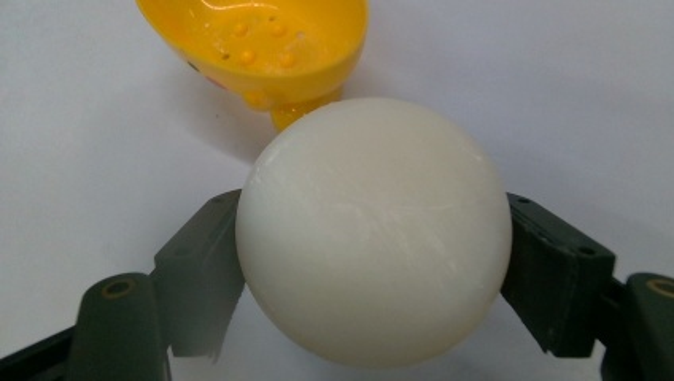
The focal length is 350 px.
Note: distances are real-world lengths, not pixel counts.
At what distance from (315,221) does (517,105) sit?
0.452 feet

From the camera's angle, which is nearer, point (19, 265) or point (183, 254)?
point (183, 254)

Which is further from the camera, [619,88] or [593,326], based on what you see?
[619,88]

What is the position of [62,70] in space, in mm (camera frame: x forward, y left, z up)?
(229, 183, 80)

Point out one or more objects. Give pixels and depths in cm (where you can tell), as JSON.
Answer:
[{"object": "bowl", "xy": [263, 43]}, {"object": "ball", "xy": [374, 230], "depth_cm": 7.0}]

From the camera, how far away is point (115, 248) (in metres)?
0.172

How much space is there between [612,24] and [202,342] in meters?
0.225

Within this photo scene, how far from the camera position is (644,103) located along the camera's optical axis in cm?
15.4

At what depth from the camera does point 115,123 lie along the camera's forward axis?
0.203 metres

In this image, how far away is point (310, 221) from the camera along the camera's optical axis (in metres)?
0.072

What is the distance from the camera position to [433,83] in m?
0.176

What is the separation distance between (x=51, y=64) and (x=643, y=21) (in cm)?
35.1

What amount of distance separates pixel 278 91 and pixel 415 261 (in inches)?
3.60

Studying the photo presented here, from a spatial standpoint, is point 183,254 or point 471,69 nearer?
point 183,254

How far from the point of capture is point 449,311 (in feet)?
0.223

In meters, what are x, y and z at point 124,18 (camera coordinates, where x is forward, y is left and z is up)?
(0.238, 0.147, 0.120)

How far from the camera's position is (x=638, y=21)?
6.69 inches

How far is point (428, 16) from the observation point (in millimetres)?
193
